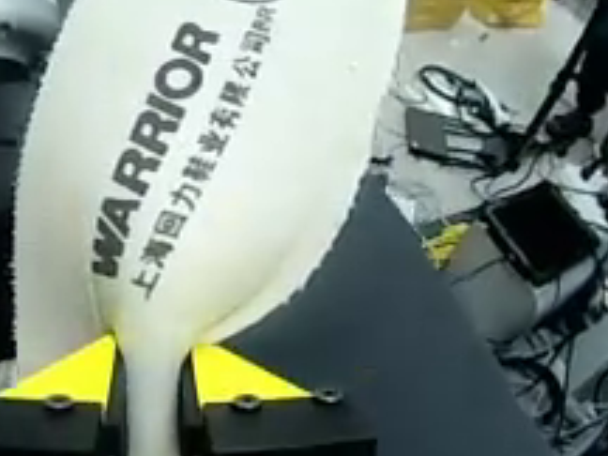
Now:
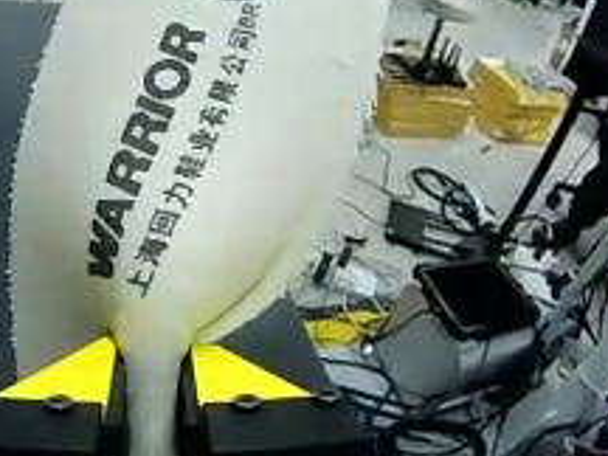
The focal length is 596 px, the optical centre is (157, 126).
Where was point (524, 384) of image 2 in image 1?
[585, 311]
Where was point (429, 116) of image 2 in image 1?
[427, 9]
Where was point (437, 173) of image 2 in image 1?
[443, 70]
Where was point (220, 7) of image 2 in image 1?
moved
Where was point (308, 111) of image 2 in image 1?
moved
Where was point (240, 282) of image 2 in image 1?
moved
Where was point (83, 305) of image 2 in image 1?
moved
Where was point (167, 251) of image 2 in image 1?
moved
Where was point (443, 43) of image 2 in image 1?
out of view
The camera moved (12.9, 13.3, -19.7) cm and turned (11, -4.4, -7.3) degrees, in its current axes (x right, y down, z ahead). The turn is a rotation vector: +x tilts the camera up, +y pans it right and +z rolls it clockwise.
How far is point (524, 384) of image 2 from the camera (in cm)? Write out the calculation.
Match in image 1: (585, 311)
Lens distortion: too large to triangulate
Estimated depth ≈ 101.9 cm
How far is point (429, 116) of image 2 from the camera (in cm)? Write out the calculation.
Match in image 1: (427, 9)
Lens distortion: too large to triangulate
Estimated depth ≈ 228.9 cm
